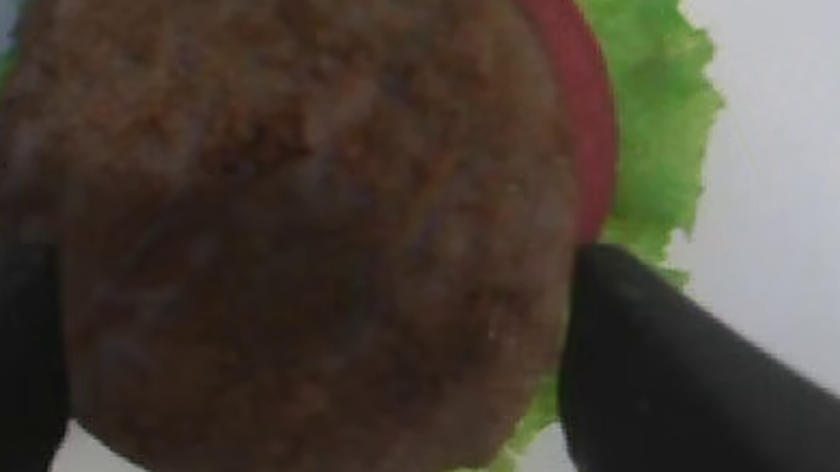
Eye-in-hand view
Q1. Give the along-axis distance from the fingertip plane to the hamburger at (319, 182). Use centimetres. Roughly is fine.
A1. 3 centimetres

